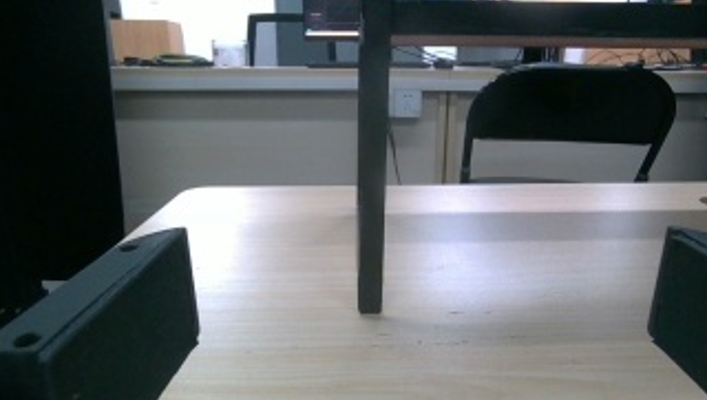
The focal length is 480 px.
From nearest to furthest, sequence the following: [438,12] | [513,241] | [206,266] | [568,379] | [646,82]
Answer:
[568,379] < [438,12] < [206,266] < [513,241] < [646,82]

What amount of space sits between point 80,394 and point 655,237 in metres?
0.41

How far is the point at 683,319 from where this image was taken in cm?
7.7

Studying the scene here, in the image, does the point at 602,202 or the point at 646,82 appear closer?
the point at 602,202

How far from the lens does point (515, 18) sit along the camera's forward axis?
0.25 metres

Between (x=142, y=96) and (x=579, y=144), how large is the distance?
130.3cm

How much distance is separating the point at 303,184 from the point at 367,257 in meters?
1.24

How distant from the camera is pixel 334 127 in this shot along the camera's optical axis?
1.45m

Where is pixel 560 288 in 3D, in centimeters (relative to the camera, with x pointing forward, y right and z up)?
(29.5, 13.1, -5.6)

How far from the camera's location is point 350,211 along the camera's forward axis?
444 millimetres

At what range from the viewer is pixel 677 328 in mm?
79

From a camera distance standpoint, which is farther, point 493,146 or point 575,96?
point 493,146

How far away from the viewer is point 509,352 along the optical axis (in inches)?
9.15

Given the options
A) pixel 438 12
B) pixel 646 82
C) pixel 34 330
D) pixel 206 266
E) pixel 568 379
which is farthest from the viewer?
pixel 646 82

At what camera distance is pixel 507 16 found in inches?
9.92

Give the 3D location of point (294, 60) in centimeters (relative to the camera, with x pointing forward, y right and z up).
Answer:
(226.4, -27.0, 64.9)

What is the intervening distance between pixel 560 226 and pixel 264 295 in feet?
0.83

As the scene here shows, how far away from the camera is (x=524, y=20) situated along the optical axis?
251 millimetres

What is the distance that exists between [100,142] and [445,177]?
0.94m

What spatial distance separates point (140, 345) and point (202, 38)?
4.13 meters

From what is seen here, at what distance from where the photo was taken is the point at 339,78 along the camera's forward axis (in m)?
1.40

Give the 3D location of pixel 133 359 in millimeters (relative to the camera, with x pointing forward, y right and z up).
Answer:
(76, -34, -25)

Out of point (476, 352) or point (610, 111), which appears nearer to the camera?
point (476, 352)
